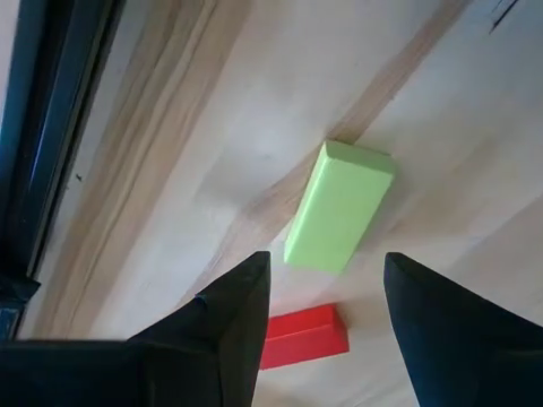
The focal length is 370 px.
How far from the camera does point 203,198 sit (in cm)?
16.9

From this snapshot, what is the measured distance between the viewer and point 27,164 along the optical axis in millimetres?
143

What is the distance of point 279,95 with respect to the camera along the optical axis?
0.451ft

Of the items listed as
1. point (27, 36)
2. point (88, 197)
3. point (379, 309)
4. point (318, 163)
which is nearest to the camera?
point (27, 36)

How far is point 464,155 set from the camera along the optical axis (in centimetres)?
14.6

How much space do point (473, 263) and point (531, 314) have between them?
0.065 m

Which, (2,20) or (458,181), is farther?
(458,181)

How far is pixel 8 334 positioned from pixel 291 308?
0.518 ft

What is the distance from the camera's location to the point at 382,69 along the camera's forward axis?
128mm

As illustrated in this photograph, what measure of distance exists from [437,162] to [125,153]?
13.1 centimetres

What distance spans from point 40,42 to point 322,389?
26.9cm

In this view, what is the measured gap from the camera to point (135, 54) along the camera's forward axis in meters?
0.133

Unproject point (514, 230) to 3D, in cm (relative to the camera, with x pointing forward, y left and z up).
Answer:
(16.8, -11.8, -1.3)

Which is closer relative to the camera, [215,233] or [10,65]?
[10,65]

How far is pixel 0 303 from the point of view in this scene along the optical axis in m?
0.173

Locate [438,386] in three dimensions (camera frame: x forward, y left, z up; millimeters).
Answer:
(71, -34, -37)

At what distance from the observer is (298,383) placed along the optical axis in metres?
0.270
